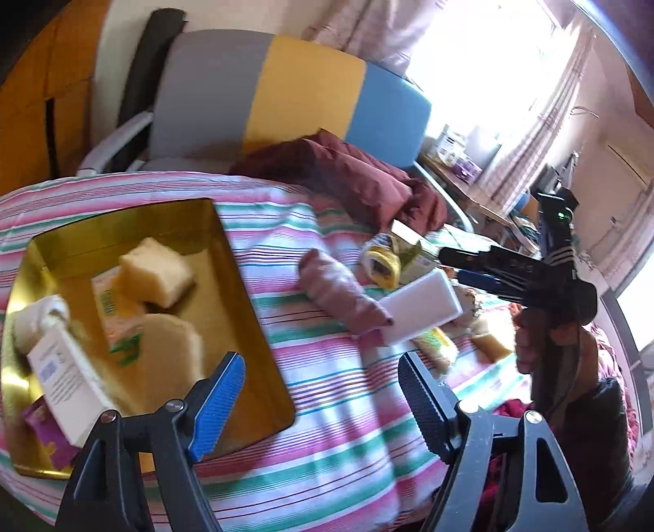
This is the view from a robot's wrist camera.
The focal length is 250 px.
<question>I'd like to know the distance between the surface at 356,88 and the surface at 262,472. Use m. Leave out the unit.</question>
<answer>1.042</answer>
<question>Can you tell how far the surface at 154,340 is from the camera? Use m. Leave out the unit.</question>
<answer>0.148</answer>
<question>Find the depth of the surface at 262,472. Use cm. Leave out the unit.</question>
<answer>16.1</answer>
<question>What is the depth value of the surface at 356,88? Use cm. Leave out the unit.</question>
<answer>70.1</answer>
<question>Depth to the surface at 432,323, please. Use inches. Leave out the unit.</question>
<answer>10.1</answer>
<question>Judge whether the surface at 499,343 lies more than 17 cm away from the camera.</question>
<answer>Yep.</answer>
